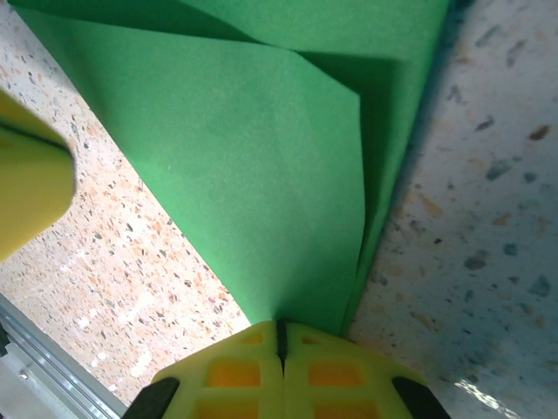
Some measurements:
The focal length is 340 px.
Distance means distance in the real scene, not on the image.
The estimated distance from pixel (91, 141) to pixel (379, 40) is 0.091 m.
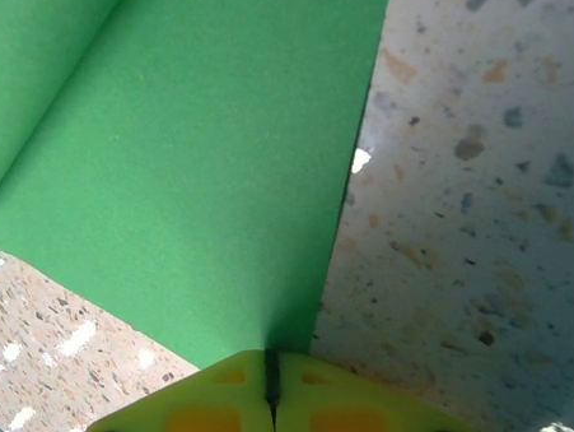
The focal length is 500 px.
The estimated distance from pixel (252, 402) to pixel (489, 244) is 0.039 m.
